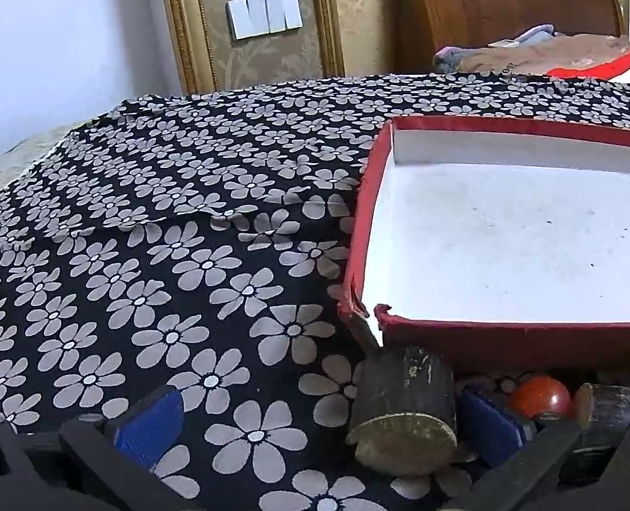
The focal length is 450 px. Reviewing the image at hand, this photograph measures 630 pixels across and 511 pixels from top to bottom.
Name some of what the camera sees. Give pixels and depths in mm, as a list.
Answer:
- red tomato (540, 396): 126 mm
- red tray (567, 329): 131 mm

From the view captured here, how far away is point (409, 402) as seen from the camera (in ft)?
0.41

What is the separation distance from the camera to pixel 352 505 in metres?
0.12

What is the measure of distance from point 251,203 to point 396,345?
16.9 cm

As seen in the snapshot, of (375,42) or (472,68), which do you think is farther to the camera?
(375,42)

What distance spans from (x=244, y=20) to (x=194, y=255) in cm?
79.9

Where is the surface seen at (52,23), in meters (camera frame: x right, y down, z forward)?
(-0.528, -0.478, 0.705)

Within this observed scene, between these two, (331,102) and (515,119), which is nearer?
(515,119)

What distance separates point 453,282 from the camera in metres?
0.21

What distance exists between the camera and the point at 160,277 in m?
0.25

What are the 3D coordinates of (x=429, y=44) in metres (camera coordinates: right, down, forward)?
(0.306, -0.574, 1.095)

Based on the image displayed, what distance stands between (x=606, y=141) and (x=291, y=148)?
10.21 inches

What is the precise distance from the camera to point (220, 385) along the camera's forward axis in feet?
0.57

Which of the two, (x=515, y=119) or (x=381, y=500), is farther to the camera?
(x=515, y=119)

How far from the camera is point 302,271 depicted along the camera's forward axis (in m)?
0.23

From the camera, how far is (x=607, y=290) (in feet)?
0.62

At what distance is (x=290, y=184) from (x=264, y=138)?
5.01 inches

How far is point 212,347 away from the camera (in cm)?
19.4
